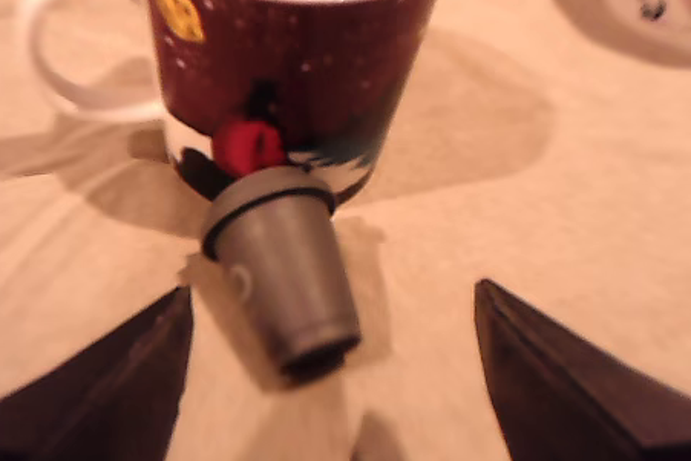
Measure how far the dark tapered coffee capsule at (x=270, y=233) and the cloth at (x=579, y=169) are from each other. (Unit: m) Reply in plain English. Straight-line distance, the dark tapered coffee capsule at (x=270, y=233) to the cloth at (x=579, y=169): 0.118 m.
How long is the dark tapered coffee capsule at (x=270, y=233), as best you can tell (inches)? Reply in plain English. Measured along its longest side, the dark tapered coffee capsule at (x=270, y=233) is about 1.9 in.
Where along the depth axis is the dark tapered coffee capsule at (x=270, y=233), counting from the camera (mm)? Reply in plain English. Relative to the camera, the dark tapered coffee capsule at (x=270, y=233) sits at a depth of 162 mm.
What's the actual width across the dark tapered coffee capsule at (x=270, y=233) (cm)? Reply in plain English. A gripper closing on the dark tapered coffee capsule at (x=270, y=233) needs an opening of about 2.6 cm.
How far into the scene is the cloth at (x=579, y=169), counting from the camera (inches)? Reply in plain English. The cloth at (x=579, y=169) lies at roughly 8.9 in from the camera.
